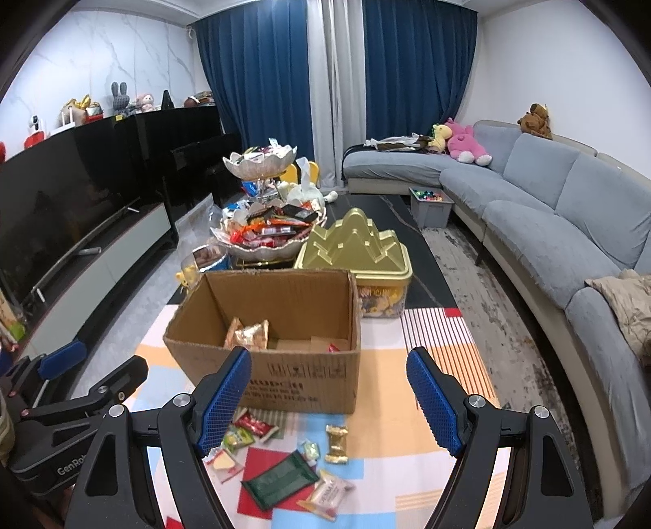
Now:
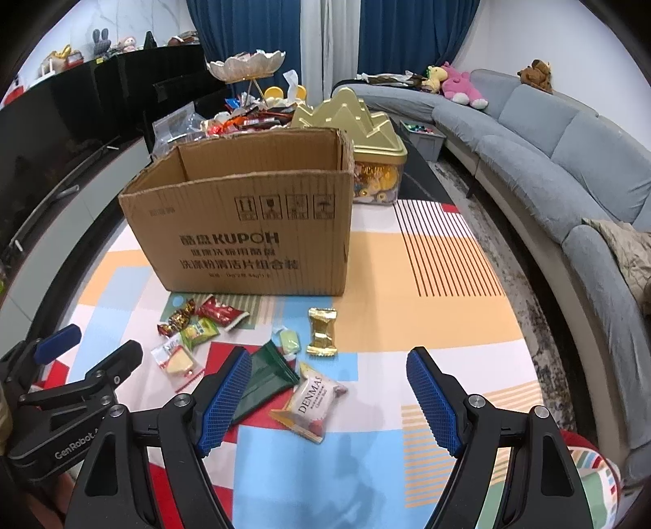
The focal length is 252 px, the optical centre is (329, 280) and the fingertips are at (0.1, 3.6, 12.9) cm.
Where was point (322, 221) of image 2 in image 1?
[336, 379]
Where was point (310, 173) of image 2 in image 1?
[326, 354]
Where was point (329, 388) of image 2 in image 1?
[341, 487]
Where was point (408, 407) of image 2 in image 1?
[400, 497]
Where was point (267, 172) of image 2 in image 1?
[292, 351]
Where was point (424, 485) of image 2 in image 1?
out of view
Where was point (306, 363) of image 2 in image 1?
[324, 469]
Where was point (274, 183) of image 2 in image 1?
[298, 359]
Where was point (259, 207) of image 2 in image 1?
[287, 370]
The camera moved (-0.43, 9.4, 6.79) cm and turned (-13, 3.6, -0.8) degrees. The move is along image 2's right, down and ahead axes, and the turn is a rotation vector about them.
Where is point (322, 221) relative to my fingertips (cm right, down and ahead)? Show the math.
Match in image 1: (336, 379)
Lens distortion: too large to triangulate
Depth ≈ 20.2 cm
Right of the camera = (x − centre x) × depth ÷ focal length = (322 − 329) × 20.2 ÷ 252 = -0.6 cm
Down from the camera = (y − centre y) × depth ÷ focal length = (221 − 280) × 20.2 ÷ 252 = -4.7 cm
From the fingertips = (right, down, depth) − fingertips = (-0.6, -4.7, 20.2) − (0.1, 3.6, 12.9) = (-0.7, -8.3, 7.3) cm
Would the fingertips close on that exact spot? no
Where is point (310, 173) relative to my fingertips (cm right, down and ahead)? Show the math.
Match in image 1: (326, 354)
Lens distortion: too large to triangulate
Depth ≈ 17.0 cm
Right of the camera ≈ -1.3 cm
Down from the camera ≈ -7.7 cm
From the fingertips = (right, down, depth) − fingertips = (-1.3, -7.7, 17.0) − (0.1, 3.6, 12.9) = (-1.4, -11.3, 4.1) cm
Would the fingertips close on that exact spot? no
